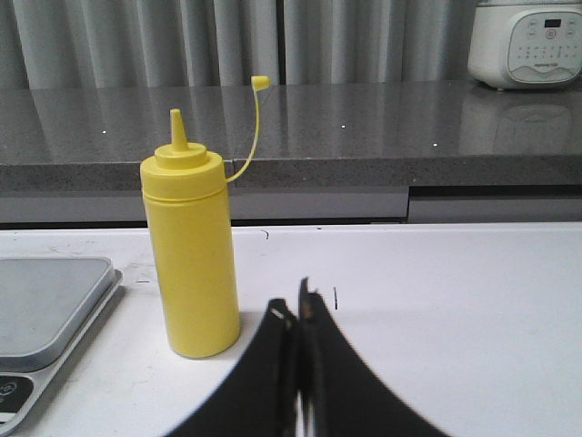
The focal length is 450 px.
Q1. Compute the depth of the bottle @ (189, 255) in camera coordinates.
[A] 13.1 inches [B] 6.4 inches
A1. A

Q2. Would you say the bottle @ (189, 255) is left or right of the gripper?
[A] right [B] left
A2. B

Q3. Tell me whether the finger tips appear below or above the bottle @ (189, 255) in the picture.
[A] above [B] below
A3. B

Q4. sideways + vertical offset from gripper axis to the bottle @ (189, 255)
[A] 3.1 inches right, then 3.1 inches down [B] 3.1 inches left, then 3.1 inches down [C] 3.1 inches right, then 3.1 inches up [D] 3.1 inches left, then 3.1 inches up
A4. B

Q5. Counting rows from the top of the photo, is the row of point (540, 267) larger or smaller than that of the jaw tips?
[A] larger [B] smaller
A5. B

